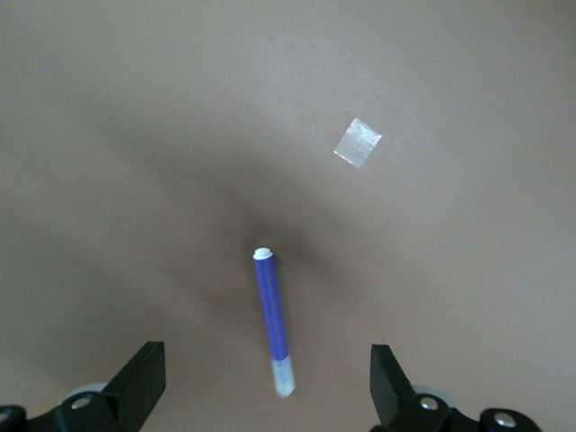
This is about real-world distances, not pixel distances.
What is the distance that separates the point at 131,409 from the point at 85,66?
9.53 inches

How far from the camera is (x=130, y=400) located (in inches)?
4.69

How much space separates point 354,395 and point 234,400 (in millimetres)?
110

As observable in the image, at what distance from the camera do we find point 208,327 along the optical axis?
0.303 metres

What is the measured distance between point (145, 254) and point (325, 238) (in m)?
0.149

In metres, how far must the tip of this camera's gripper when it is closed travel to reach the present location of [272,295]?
0.121

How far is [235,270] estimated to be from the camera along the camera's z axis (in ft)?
0.950

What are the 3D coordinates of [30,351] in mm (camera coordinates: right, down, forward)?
(-238, 120, 316)

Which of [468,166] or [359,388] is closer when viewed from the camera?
[468,166]

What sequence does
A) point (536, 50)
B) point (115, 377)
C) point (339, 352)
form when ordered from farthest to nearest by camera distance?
1. point (339, 352)
2. point (536, 50)
3. point (115, 377)

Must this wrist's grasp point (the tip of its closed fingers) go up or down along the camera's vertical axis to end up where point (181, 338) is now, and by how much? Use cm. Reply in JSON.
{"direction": "down", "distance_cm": 4.3}

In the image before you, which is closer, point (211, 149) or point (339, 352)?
point (211, 149)

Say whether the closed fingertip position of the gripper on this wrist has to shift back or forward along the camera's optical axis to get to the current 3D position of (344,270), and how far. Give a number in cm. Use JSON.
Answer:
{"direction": "forward", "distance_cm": 12.2}

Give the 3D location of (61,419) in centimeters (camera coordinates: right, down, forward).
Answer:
(-6.4, 5.6, 9.7)

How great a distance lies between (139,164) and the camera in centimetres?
27.0

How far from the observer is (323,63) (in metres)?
0.247

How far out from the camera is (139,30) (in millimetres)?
246

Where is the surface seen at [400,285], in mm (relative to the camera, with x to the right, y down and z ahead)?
(90, 54, 288)

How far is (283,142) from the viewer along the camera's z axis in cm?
26.2

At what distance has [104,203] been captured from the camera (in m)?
0.279

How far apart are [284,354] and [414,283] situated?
12.5 cm

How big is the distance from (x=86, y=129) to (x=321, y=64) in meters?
0.183

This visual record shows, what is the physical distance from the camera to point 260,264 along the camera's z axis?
0.908ft

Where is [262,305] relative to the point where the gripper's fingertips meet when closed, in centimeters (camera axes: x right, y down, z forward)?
(-1.4, 1.0, 13.2)

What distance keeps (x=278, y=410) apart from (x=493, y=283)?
22.1 cm

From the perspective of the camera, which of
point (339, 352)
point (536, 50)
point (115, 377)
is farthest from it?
point (339, 352)
